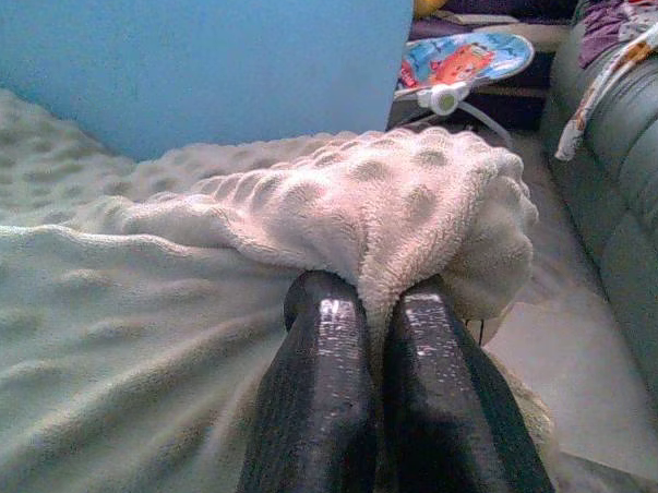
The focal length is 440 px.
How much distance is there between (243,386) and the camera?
99 millimetres

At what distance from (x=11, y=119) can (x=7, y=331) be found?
248 mm

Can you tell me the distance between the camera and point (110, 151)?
0.328 meters

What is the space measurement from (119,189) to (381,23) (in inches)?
7.56

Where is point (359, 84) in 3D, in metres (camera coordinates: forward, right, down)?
(0.303, 0.021, -0.110)

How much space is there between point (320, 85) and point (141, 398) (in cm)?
25.8

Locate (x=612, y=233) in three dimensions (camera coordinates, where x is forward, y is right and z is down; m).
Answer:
(0.846, 0.545, -0.024)

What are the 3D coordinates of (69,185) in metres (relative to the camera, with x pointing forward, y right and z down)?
(0.261, -0.152, -0.035)

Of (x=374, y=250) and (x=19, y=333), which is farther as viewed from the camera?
(x=19, y=333)

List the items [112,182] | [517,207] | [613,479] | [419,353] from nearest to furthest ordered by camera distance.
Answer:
[419,353] → [517,207] → [112,182] → [613,479]

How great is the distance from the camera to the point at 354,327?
0.069 meters

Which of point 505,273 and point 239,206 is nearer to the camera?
point 505,273

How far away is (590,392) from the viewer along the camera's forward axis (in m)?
0.799

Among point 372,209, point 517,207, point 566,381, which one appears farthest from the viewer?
point 566,381

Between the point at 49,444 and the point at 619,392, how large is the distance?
0.946 meters

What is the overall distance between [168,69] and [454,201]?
0.282m

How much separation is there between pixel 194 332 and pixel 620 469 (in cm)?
82.2

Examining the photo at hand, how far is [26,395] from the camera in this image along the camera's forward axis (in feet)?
0.323

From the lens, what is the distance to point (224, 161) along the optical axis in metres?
0.267

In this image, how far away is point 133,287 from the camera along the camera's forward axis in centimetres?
11.8

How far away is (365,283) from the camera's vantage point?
0.252 feet

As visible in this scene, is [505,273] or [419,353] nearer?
[419,353]

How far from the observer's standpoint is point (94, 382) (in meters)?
0.102
